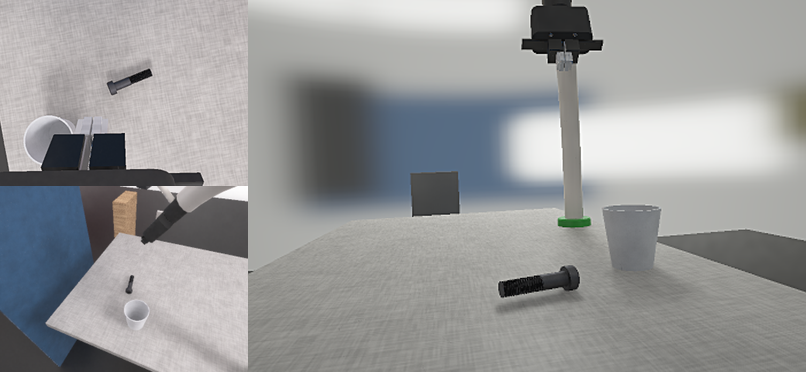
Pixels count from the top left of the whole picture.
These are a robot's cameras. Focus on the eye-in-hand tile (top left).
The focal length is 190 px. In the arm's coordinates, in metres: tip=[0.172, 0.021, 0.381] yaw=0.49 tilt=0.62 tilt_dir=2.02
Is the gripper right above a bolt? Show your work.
Bolt: pixel (128, 81)
Spot straight below the gripper: (107, 111)
Gap right in the image ~ 0.046 m
Gap up in the image ~ 0.064 m
Image right, in the arm's axes = (cos(yaw), sin(yaw)) = (cos(0.49), sin(0.49)) = (0.882, 0.471)
Image up, in the arm's axes = (-sin(yaw), cos(yaw)) = (-0.471, 0.882)
Move = gap right * image right + gap up * image up = 0.046 * (0.882, 0.471) + 0.064 * (-0.471, 0.882) = (0.010, 0.078) m
New position = tip + move = (0.172, 0.021) + (0.010, 0.078) = (0.182, 0.099) m
Distance to move = sqrt(0.010**2 + 0.078**2) = 0.079 m
Lined up (within 0.02 m)? 0.079 >= 0.02, so no
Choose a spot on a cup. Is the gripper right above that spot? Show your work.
Cup: pixel (44, 135)
Spot straight below the gripper: (107, 111)
Gap right in the image ~ -0.134 m
Gap up in the image ~ -0.047 m
Image right, in the arm's axes = (cos(yaw), sin(yaw)) = (cos(0.49), sin(0.49)) = (0.882, 0.471)
Image up, in the arm's axes = (-sin(yaw), cos(yaw)) = (-0.471, 0.882)
Move = gap right * image right + gap up * image up = -0.134 * (0.882, 0.471) + (-0.047) * (-0.471, 0.882) = (-0.096, -0.105) m
New position = tip + move = (0.172, 0.021) + (-0.096, -0.105) = (0.076, -0.084) m
Distance to move = sqrt((-0.096)**2 + (-0.105)**2) = 0.142 m
Lined up (within 0.02 m)? 0.142 >= 0.02, so no
